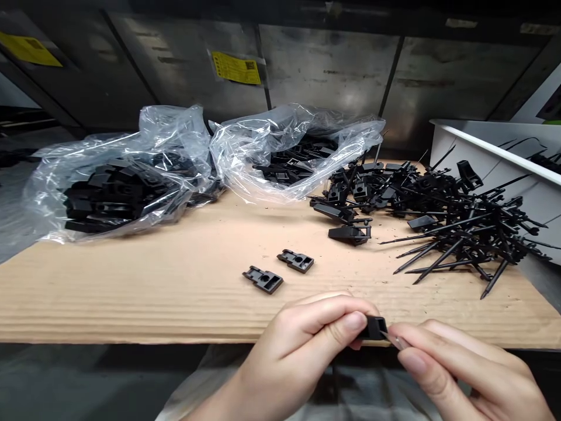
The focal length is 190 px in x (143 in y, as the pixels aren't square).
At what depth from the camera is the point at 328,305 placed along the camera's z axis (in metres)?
0.116

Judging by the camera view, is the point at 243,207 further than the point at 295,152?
No

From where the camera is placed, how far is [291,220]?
0.270 m

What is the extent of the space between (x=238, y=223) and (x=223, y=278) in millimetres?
95

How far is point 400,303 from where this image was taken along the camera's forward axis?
0.156 meters

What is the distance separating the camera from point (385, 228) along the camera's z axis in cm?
23.1

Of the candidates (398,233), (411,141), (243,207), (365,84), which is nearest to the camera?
(398,233)

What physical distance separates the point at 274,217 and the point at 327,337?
19.3 centimetres

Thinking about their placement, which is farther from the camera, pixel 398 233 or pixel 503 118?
pixel 503 118

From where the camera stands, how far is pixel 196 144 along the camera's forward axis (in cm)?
33.0

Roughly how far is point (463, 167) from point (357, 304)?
26.7 cm

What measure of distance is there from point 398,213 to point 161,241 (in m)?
0.314

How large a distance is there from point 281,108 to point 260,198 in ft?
0.743

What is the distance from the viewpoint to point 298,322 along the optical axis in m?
0.113

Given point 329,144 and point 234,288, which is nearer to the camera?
point 234,288

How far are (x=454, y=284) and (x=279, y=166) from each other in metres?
0.357

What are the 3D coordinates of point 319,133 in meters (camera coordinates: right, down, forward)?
(0.089, -0.233, 0.416)

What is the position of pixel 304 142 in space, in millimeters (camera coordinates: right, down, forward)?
(54, -198, 406)

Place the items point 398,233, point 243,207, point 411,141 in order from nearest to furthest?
1. point 398,233
2. point 243,207
3. point 411,141

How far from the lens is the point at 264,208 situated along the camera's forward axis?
0.976ft

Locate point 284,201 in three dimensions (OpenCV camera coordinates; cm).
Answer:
(0.7, -1.5, 25.2)

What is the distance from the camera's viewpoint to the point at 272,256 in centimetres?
22.2

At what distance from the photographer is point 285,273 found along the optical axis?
0.667ft
